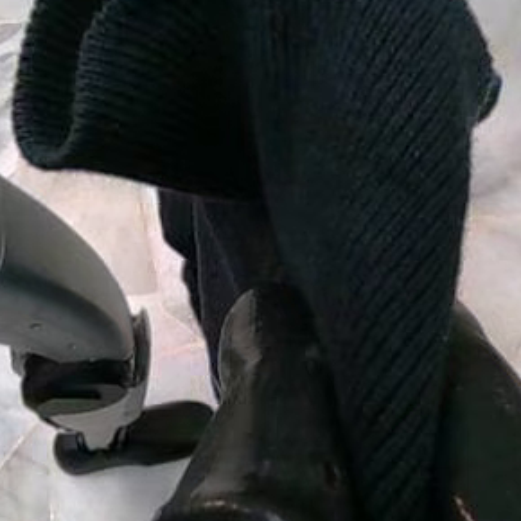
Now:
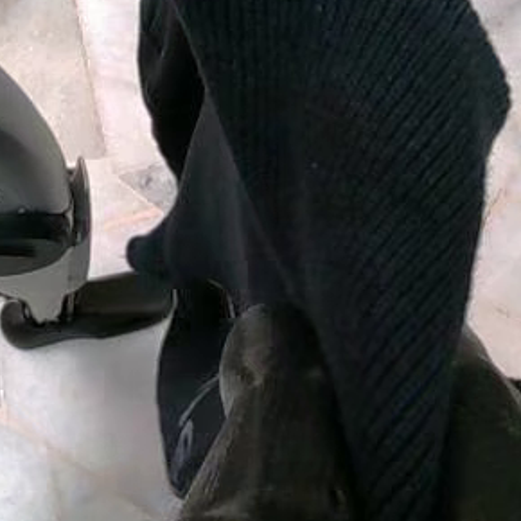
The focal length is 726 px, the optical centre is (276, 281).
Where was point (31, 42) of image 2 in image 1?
[93, 187]
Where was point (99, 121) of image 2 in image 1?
[152, 258]
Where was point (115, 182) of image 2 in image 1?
[165, 316]
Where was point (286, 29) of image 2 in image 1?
on the gripper
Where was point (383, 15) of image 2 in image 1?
on the gripper
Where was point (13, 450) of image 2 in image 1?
out of view
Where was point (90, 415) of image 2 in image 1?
out of view
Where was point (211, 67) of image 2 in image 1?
on the gripper
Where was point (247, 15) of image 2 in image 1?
on the gripper
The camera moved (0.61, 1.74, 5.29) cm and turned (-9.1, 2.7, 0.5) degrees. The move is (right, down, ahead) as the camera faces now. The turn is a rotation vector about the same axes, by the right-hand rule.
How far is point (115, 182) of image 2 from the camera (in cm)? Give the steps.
Match in image 1: (165, 316)
Lens distortion: small
Without the rotation = (165, 316) rotated by (9.1, -2.7, -0.5) degrees = (129, 201)
Parallax in y = 201 - 182 = 19 px
Pixels from centre = 201 - 281 = -80 px
Depth = (focal length * move down - pixels from centre * move ahead) / parallax = (726 * 1.74 - (-80) * 5.29) / 19 = (1263.24 - (-423.2)) / 19 = 1686.44 / 19 = 88.8 cm
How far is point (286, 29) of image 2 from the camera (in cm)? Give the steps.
Match in image 1: it moves with the camera, so can't triangulate
Depth by eye ≈ 6.6 cm
